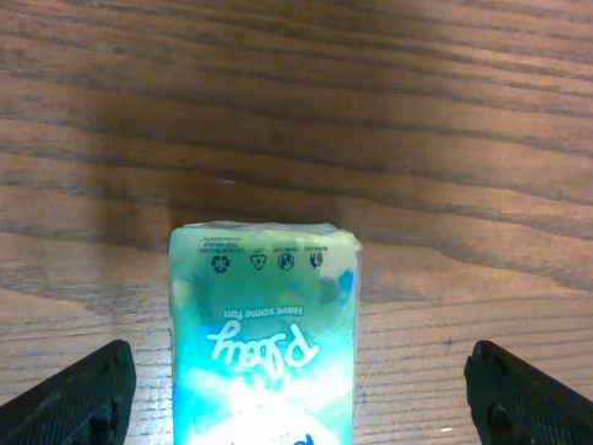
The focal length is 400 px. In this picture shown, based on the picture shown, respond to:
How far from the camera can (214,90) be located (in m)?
0.125

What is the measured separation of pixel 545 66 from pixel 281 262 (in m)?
0.123

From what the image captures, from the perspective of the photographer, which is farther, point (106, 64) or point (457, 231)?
point (457, 231)

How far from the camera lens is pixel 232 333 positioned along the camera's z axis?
0.338ft

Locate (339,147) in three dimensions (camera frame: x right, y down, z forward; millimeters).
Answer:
(14, -25, 134)

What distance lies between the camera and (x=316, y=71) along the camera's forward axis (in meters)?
0.130

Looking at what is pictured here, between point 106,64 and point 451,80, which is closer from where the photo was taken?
point 106,64

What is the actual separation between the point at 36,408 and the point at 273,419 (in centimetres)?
5.9

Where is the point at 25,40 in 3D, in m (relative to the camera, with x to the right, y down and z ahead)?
(-0.077, -0.052, 0.113)

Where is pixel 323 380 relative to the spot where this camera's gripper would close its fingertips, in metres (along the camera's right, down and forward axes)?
(0.008, 0.009, 0.014)

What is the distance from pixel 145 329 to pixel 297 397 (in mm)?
54

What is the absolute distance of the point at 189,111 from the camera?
12.4 cm

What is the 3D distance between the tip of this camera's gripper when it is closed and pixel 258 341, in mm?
13

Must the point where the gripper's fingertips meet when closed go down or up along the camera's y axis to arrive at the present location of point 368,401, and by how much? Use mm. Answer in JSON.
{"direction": "down", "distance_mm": 32}

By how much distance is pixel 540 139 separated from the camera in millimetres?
147

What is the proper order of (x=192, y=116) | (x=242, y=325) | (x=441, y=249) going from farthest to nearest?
1. (x=441, y=249)
2. (x=192, y=116)
3. (x=242, y=325)

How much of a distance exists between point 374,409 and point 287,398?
5.5cm

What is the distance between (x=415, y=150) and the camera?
13.9 centimetres

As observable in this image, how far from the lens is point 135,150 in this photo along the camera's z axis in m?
0.122

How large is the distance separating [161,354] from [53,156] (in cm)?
6.9

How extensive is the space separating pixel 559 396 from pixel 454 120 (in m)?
0.099

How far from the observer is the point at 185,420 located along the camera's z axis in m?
0.105

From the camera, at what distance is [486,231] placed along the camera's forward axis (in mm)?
147

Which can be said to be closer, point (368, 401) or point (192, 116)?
point (192, 116)

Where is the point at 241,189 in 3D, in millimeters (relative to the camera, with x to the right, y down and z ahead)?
(-18, -11, 130)

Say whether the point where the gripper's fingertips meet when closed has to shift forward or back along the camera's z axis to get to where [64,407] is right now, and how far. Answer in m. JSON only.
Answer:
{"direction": "back", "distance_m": 0.022}

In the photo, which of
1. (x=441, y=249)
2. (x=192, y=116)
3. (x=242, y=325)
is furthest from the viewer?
(x=441, y=249)
